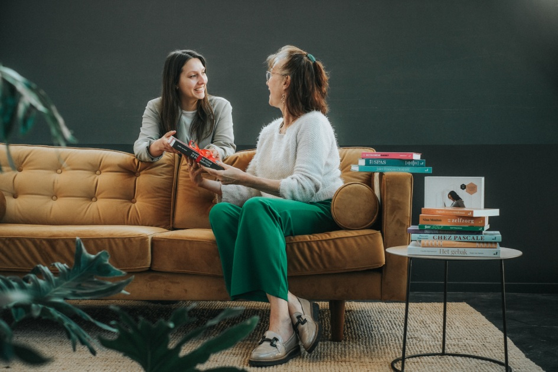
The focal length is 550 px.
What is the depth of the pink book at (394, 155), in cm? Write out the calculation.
Edges: (360, 155), (420, 156)
Physical size ~ 24.0 cm
Apparent size = sqrt((420 - 360)**2 + (156 - 155)**2) = 60 px
Depth = focal length * physical size / apparent size = 550 * 24.0 / 60 = 220.0 cm
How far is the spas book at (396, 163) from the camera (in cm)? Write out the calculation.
Edges: (358, 162), (425, 163)
Physical size ~ 27.1 cm
Apparent size = sqrt((425 - 358)**2 + (163 - 162)**2) = 67 px
Depth = focal length * physical size / apparent size = 550 * 27.1 / 67 = 222.5 cm
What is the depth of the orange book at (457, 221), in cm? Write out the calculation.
Edges: (419, 219), (488, 221)
Physical size ~ 22.4 cm
Apparent size = sqrt((488 - 419)**2 + (221 - 219)**2) = 69 px
Depth = focal length * physical size / apparent size = 550 * 22.4 / 69 = 178.6 cm
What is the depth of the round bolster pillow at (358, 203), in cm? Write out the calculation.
Edges: (331, 206), (379, 206)
Physical size ~ 18.3 cm
Apparent size = 379 - 331 = 48 px
Depth = focal length * physical size / apparent size = 550 * 18.3 / 48 = 209.7 cm
